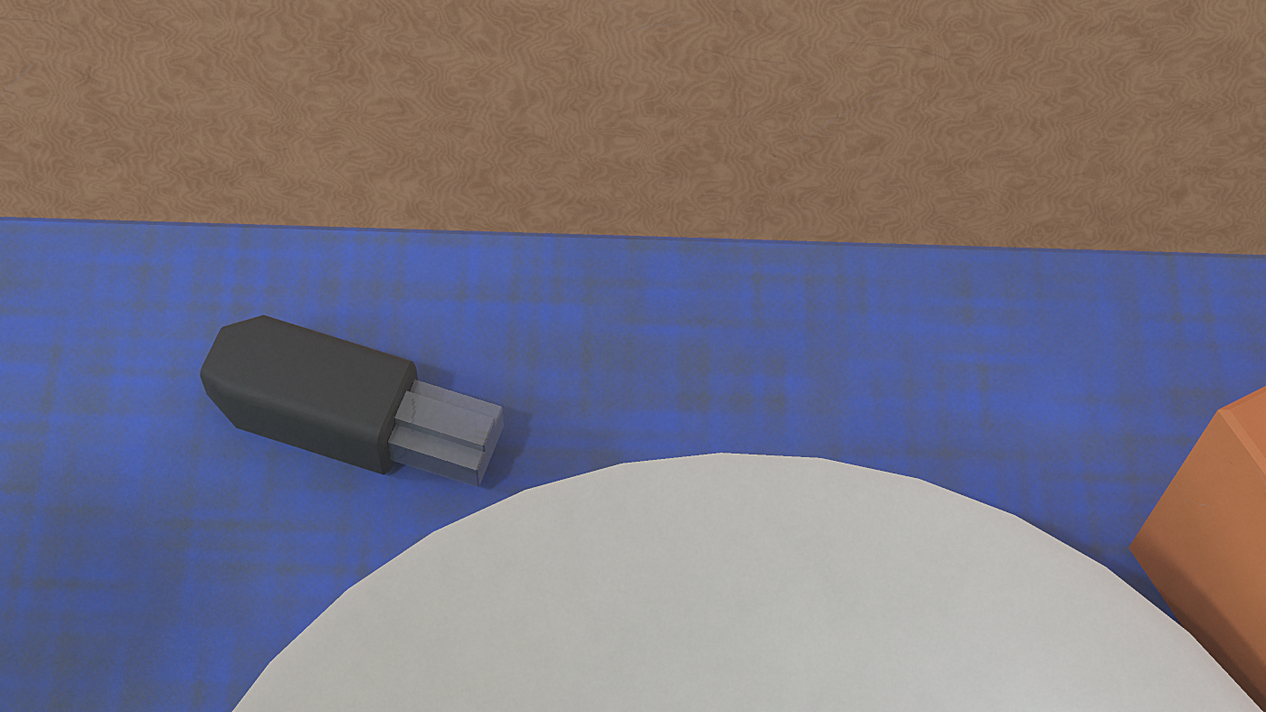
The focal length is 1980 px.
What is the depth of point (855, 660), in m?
0.29
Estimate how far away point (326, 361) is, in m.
0.31
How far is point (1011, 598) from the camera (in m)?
0.29
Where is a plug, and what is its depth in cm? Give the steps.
Position in the image: (346, 401)
Endpoints: (206, 357), (493, 448)
Size in pixels = sqrt((493 - 206)**2 + (448 - 357)**2) = 301 px
True size ~ 4.8 cm
Distance = focal length * true size / size in pixels = 1980 * 4.8 / 301 = 31.6 cm
